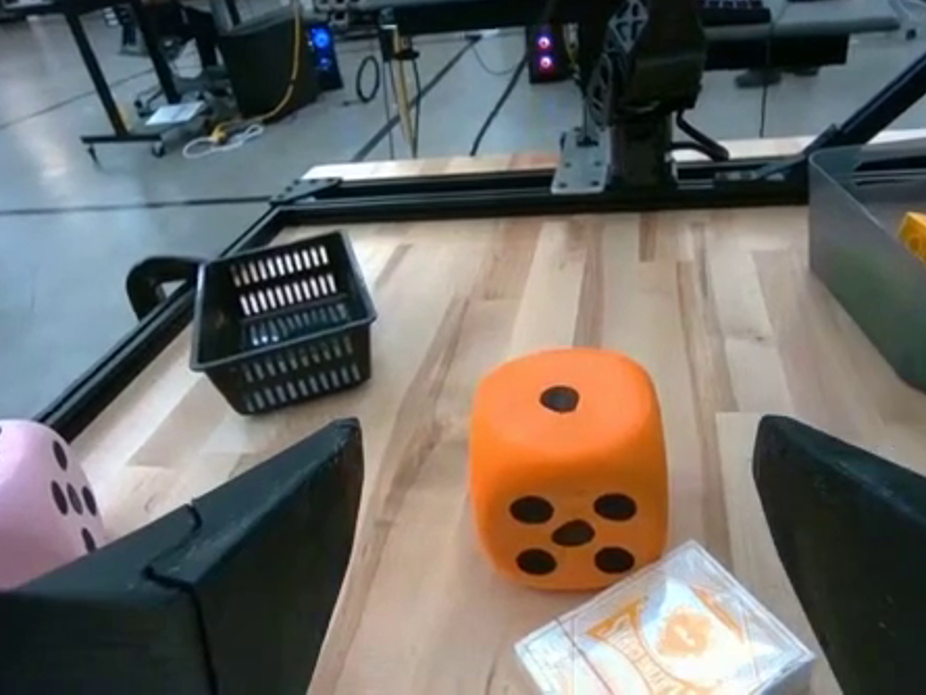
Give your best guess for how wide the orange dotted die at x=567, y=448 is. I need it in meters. 0.078 m
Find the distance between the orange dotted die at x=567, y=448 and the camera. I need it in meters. 0.262 m
